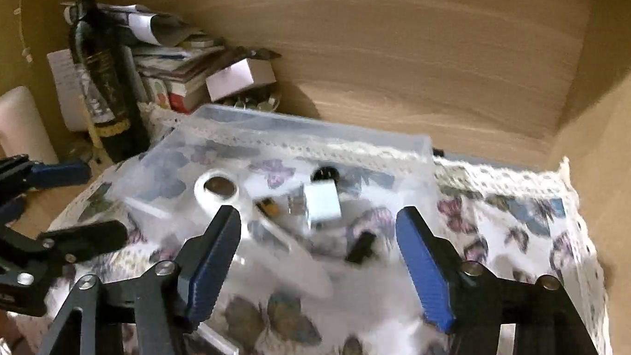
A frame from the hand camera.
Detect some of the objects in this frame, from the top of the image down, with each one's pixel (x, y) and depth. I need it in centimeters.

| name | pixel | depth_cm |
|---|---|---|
| small white box | [245, 74] | 34.4 |
| stack of books | [174, 78] | 32.6 |
| small black object | [324, 172] | 29.0 |
| clear plastic box | [381, 173] | 33.1 |
| small white box | [322, 202] | 25.3 |
| small black object | [361, 250] | 24.4 |
| white plastic scoop | [281, 253] | 22.1 |

